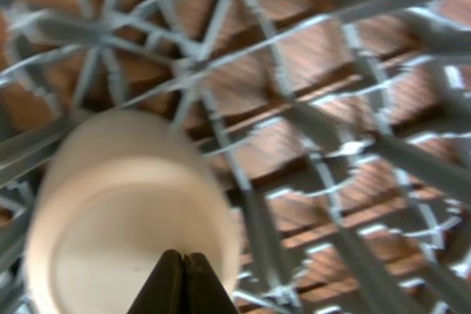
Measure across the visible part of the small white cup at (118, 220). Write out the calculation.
Physical size ≈ 6.5 cm
Opposite edges: (26, 254), (217, 185)
Size in pixels = √((217 - 26)² + (254 - 185)²) = 203 px
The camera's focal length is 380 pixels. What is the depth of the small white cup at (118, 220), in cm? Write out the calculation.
Distance = focal length · physical size / size in pixels = 380 · 6.5 / 203 = 12.2 cm
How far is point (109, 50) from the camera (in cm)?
19.3
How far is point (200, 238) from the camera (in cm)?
11.5
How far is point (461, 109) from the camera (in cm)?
18.1
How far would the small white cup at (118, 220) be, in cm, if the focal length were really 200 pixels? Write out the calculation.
Distance = focal length · physical size / size in pixels = 200 · 6.5 / 203 = 6.4 cm
